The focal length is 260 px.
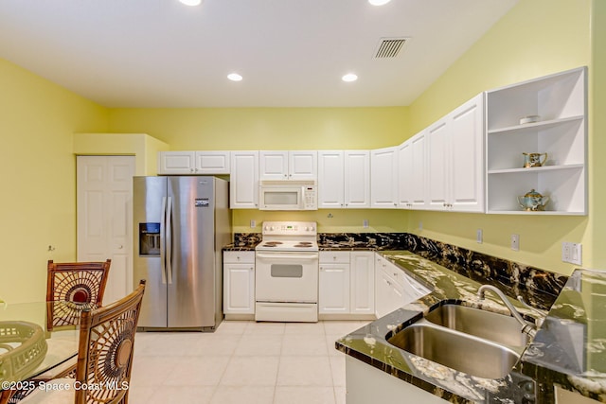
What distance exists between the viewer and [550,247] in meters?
1.61

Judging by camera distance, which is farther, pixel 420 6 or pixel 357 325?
pixel 357 325

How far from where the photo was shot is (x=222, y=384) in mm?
2170

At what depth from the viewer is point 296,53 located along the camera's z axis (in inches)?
94.7

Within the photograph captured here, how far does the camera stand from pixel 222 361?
248cm

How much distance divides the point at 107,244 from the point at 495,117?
4210 millimetres

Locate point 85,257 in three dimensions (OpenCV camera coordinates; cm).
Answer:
(-274, 70, 327)

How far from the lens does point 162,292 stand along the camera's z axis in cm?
303

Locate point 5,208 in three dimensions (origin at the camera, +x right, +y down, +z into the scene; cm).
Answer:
(-282, 6, 246)

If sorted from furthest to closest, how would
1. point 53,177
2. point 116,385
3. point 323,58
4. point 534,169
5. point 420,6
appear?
1. point 53,177
2. point 323,58
3. point 420,6
4. point 534,169
5. point 116,385

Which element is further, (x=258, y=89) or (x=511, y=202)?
(x=258, y=89)

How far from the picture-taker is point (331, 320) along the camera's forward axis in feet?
10.9

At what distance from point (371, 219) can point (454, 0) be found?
2595mm

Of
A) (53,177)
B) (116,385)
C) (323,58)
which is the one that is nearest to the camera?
(116,385)

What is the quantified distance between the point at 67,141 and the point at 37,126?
1.29 feet

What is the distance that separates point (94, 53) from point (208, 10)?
54.0 inches

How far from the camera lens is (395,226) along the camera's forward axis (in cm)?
378

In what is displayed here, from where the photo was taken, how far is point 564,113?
148 centimetres

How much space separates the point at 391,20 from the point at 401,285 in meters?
2.24

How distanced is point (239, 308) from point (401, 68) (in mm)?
3365

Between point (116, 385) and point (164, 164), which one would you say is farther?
point (164, 164)

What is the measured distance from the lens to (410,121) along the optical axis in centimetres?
371

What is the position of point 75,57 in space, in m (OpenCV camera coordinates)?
(-2.16, -1.37, 2.46)
